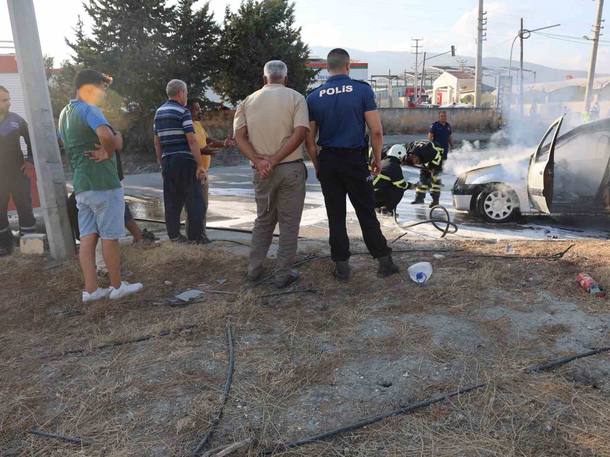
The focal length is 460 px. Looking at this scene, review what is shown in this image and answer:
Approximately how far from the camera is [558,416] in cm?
223

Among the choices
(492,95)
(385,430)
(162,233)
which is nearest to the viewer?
(385,430)

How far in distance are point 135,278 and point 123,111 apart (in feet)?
61.9

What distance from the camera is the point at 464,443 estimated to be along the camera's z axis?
2.08 metres

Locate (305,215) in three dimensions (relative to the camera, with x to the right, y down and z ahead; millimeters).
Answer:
(15, -218, 7992)

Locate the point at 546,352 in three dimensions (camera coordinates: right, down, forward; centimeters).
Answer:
(148, 76, 284)

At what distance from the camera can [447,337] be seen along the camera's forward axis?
3.06 meters

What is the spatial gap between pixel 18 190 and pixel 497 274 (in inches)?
215

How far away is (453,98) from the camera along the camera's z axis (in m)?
72.7

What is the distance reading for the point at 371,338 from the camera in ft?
10.1

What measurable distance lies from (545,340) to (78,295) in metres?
3.79

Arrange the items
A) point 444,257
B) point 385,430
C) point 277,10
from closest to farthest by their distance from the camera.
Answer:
point 385,430 → point 444,257 → point 277,10

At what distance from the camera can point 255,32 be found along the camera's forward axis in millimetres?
22854

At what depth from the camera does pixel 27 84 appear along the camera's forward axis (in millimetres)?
4758

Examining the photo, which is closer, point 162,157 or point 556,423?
point 556,423

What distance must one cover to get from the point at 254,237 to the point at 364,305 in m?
1.24

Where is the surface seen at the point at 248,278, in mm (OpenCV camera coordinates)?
(-525, 471, 4342)

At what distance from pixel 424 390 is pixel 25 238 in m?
4.97

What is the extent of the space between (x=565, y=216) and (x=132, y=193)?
9.37m

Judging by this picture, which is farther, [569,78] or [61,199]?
[569,78]

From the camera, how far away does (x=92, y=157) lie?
3.75 metres

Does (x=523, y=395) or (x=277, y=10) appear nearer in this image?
(x=523, y=395)

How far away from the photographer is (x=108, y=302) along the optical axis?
3.92 meters
